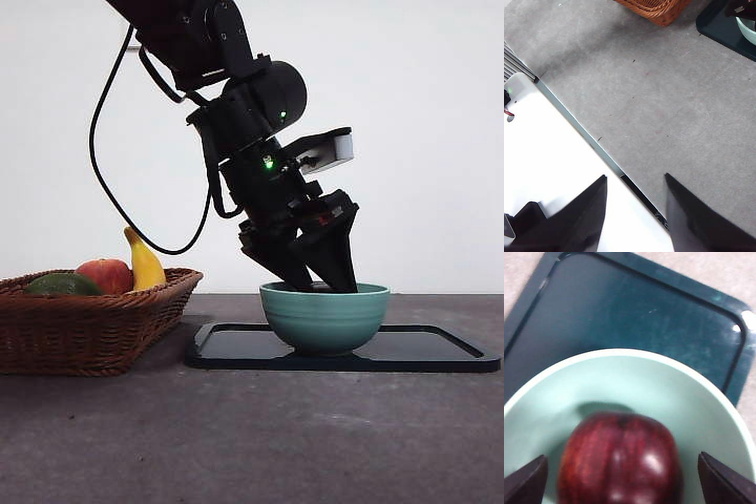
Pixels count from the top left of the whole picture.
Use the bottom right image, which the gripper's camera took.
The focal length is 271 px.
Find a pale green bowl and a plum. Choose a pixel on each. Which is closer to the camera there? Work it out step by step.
Pale green bowl: at (697, 401), depth ~ 14.2 cm
Plum: at (620, 476), depth ~ 12.1 cm
Depths: 12.1 < 14.2
Closer: plum
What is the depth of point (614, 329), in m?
0.193
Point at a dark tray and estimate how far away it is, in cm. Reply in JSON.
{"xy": [625, 311], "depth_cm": 19.6}
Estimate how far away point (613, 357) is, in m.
0.135
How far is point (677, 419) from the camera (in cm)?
15.9
